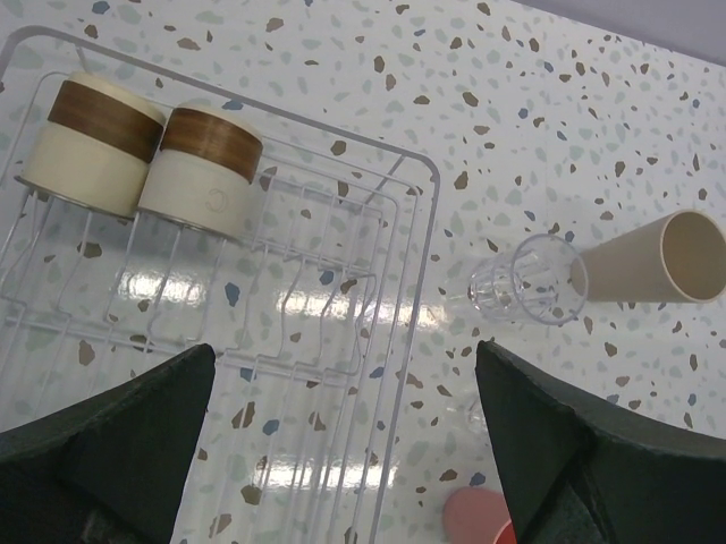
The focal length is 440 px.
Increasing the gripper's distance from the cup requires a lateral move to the right.
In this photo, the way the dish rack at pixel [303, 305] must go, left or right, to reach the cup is left.
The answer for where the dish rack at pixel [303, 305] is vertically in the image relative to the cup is down.
